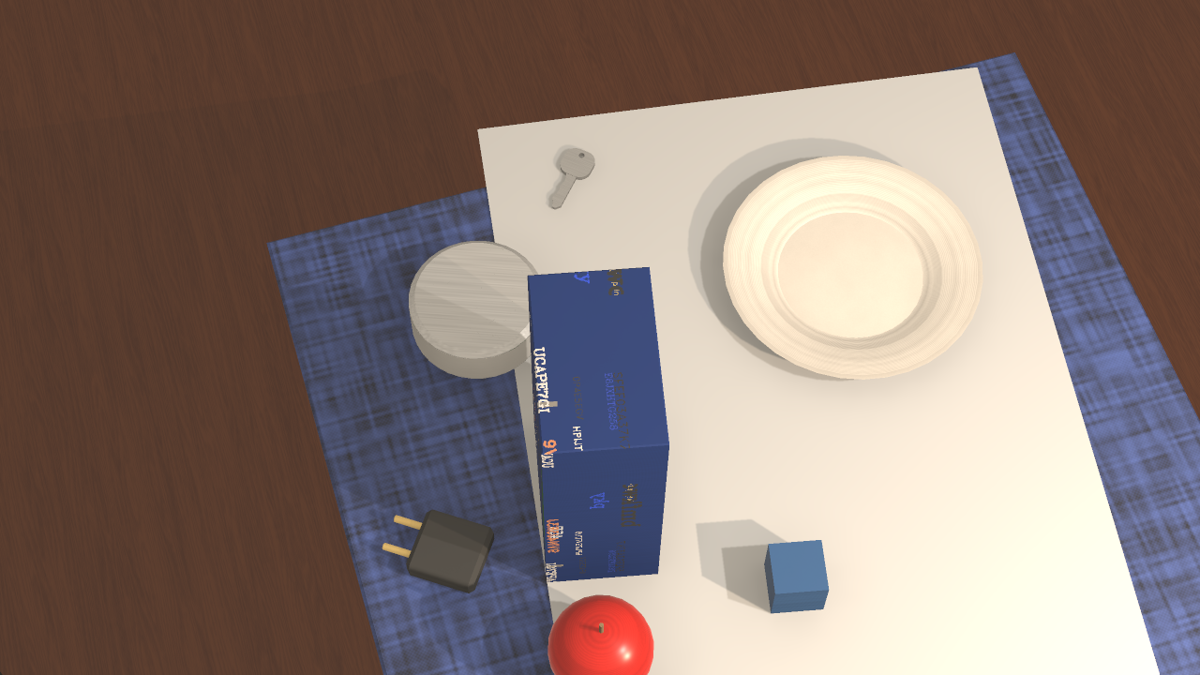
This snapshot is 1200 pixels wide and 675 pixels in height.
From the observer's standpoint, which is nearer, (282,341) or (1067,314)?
(1067,314)

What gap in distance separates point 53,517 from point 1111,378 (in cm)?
124.9

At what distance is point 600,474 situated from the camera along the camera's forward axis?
108.5 centimetres

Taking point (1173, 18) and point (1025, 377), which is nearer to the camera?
point (1025, 377)

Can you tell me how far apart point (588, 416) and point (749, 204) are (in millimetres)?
306

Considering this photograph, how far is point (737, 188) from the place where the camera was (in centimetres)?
135.0

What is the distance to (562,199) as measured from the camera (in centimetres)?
134.1

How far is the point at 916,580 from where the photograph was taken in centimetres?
121.7

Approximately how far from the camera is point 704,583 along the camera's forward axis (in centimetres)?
121.5

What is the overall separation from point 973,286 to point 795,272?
0.373ft

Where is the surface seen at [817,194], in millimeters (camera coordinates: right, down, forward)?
(143, -94, 1336)

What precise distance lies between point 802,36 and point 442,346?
129.5 cm

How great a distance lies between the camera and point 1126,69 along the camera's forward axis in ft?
7.962

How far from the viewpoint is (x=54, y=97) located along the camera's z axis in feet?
7.858

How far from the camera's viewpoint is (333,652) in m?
2.070

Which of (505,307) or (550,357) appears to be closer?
(550,357)

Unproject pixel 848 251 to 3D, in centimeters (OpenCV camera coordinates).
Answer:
(16.2, -5.6, 132.2)
